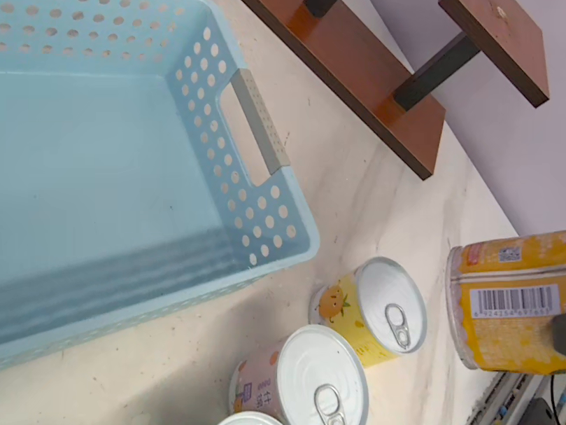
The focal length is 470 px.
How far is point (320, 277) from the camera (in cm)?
42.9
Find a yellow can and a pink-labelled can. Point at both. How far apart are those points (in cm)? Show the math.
Yellow can: at (369, 307), depth ~ 35.9 cm
Pink-labelled can: at (299, 380), depth ~ 29.7 cm
Gap in the image plane ~ 6.7 cm
Depth gap = 35.9 - 29.7 = 6.2 cm
Distance = sqrt(gap in the image plane**2 + depth gap**2) = sqrt(6.7**2 + 6.2**2) = 9.1 cm
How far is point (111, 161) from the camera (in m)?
0.35
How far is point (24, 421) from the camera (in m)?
0.26
